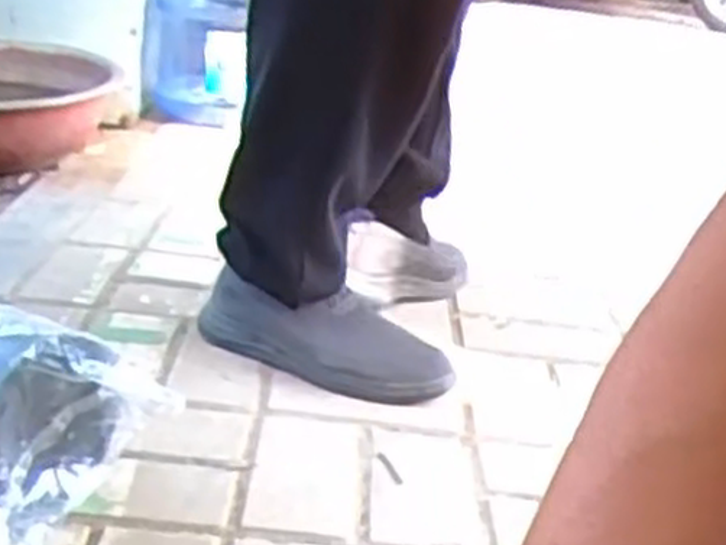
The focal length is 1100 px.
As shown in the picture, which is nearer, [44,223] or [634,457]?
[634,457]

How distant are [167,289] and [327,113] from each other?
0.349 m

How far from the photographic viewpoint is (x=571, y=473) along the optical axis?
269 mm

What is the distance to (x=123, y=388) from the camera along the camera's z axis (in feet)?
2.593

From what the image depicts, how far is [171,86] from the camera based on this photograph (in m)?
1.935

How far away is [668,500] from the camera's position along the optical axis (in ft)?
0.812

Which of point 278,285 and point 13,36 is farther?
point 13,36

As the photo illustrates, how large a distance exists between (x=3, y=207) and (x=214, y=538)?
797 millimetres

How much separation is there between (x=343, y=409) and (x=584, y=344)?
323mm

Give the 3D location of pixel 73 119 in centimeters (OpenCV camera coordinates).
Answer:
(-43.0, -22.7, 163.3)

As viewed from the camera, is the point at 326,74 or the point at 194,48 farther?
the point at 194,48

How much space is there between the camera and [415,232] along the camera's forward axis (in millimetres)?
1248

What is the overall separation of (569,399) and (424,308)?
0.252m

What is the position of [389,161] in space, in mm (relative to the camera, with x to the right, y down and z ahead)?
(27, -113, 1123)

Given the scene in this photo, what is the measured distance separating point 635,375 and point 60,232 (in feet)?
3.905

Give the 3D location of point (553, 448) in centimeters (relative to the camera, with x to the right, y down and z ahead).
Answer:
(17.4, 16.1, 100.3)

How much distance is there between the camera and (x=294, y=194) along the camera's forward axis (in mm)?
1014

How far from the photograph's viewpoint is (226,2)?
1861 mm

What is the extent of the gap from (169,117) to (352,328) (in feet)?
3.229

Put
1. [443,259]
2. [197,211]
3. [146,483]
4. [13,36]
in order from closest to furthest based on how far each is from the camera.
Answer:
1. [146,483]
2. [443,259]
3. [197,211]
4. [13,36]

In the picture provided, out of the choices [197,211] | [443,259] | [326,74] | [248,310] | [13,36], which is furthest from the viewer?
[13,36]

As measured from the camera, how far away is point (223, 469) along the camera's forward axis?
0.905m

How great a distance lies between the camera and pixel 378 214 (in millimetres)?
1182
